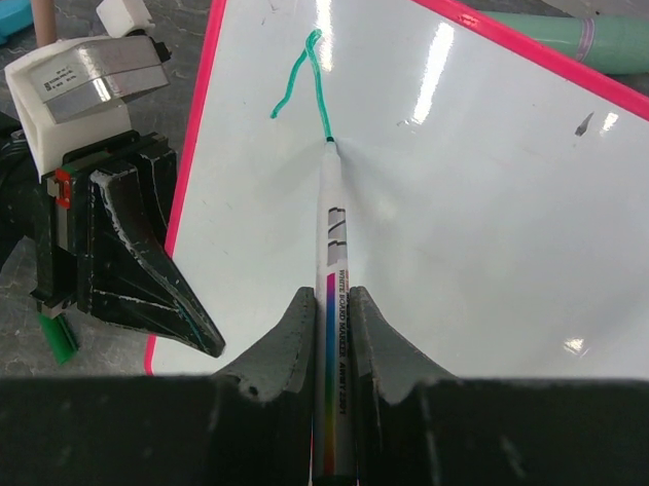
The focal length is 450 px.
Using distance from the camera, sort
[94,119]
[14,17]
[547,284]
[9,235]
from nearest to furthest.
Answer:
[547,284] → [94,119] → [9,235] → [14,17]

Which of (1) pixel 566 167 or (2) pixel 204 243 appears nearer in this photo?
(1) pixel 566 167

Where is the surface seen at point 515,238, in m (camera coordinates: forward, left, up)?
(0.176, -0.077, 0.002)

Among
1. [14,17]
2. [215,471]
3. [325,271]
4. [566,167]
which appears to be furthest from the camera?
[14,17]

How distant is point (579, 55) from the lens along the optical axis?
354 millimetres

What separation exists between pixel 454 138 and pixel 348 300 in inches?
3.16

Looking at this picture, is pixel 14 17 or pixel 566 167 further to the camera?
pixel 14 17

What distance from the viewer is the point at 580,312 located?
0.181m

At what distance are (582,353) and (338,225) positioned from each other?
0.128 metres

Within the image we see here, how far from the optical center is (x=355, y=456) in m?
0.091

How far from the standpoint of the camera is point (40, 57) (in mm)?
182

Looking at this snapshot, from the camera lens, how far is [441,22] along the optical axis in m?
0.149

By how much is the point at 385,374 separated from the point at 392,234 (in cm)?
12.1

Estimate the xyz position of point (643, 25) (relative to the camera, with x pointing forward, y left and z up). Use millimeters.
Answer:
(345, -255, 175)

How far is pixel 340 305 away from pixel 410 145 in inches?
3.16

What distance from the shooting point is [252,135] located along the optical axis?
0.196 metres

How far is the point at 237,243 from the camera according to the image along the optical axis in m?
0.228

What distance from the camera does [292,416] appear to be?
0.064 metres

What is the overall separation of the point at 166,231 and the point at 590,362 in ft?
0.733

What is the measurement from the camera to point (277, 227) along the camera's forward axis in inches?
8.45

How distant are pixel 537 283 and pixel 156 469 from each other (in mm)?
180

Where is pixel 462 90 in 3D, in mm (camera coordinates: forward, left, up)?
(157, -49, 54)

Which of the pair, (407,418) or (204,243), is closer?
(407,418)
